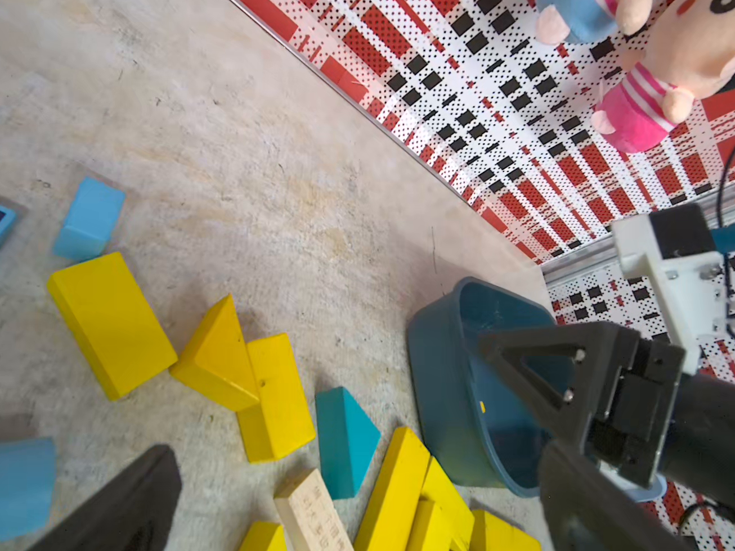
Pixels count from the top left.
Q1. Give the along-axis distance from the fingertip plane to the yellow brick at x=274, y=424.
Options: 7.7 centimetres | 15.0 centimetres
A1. 7.7 centimetres

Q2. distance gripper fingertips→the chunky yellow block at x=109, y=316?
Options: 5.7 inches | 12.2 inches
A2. 5.7 inches

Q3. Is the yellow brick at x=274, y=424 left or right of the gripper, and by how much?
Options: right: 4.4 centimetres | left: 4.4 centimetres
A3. left: 4.4 centimetres

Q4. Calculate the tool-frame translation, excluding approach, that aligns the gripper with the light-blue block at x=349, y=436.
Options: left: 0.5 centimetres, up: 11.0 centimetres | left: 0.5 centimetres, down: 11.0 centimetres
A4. left: 0.5 centimetres, down: 11.0 centimetres

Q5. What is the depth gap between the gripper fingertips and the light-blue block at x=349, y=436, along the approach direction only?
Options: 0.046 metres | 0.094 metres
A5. 0.094 metres

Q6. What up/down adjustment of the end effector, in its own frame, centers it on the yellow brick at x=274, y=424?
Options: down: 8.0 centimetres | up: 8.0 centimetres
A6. down: 8.0 centimetres

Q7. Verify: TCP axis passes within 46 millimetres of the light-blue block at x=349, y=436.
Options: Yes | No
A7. No

